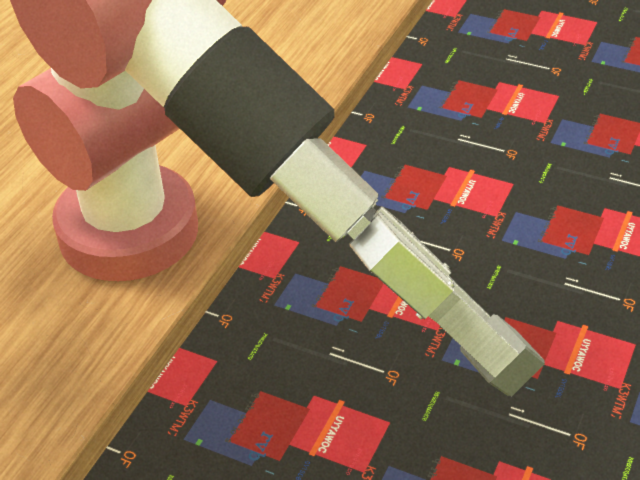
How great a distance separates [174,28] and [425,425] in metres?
1.172

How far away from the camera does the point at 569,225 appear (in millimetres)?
1989

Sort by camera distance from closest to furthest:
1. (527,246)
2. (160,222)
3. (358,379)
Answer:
1. (160,222)
2. (358,379)
3. (527,246)

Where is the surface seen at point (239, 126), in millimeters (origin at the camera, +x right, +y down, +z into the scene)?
(-45, -63, 602)

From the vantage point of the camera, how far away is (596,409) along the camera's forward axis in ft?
5.527

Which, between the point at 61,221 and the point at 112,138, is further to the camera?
the point at 61,221

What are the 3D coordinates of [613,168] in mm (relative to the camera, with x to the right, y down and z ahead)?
(572, -139, 2102)

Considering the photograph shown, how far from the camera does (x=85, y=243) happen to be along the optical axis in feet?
2.757

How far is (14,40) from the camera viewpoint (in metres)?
1.118

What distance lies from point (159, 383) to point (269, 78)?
3.983 ft

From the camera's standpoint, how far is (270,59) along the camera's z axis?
615mm

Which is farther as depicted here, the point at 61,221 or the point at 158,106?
the point at 61,221

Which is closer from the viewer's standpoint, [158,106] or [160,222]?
[158,106]

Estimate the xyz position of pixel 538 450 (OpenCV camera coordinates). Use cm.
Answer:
(33.1, 31.9, 163.3)

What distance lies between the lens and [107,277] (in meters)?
0.851

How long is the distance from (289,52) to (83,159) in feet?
1.217

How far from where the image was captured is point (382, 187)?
6.840 feet

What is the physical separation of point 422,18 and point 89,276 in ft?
5.889

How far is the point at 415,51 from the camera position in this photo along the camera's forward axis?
241.7 centimetres

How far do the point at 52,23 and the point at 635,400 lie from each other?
1.315 meters

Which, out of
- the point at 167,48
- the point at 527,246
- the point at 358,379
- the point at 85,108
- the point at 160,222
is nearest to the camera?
the point at 167,48

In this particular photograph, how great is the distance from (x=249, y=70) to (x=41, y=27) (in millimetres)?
128

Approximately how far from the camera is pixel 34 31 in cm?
63.4
